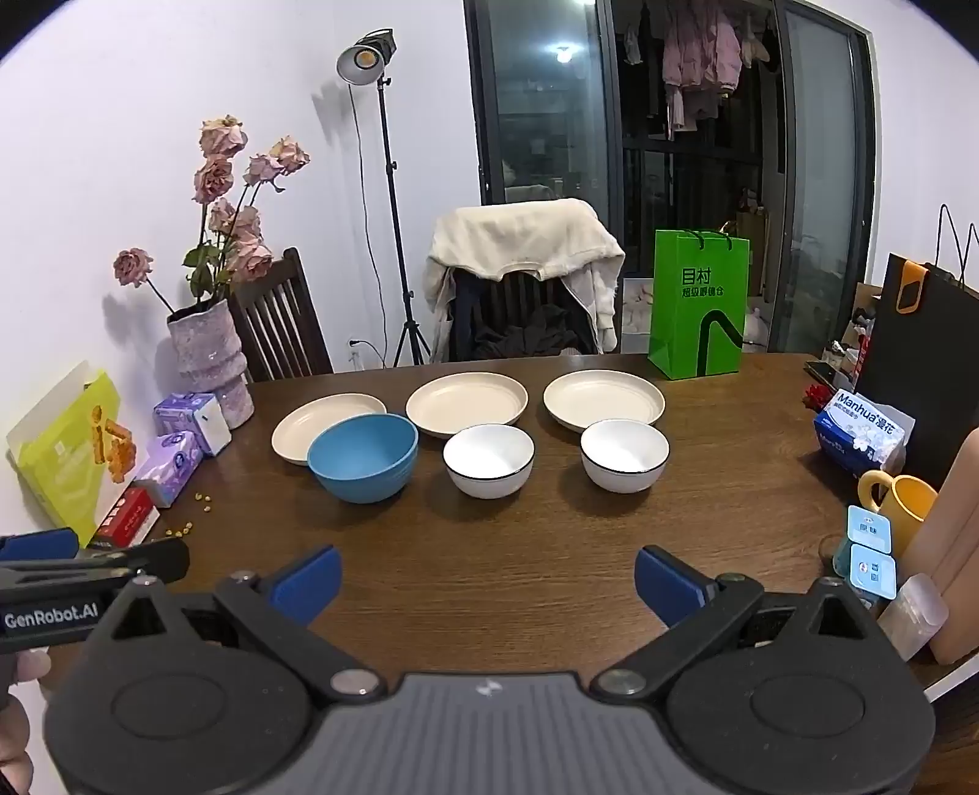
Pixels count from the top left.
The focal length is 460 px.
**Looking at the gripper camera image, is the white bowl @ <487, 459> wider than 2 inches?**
Yes

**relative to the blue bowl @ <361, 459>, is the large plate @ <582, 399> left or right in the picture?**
Right

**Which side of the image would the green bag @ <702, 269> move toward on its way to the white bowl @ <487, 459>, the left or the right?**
Left

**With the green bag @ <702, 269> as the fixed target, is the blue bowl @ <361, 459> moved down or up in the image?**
Up

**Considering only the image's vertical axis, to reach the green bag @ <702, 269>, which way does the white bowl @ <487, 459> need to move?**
Up

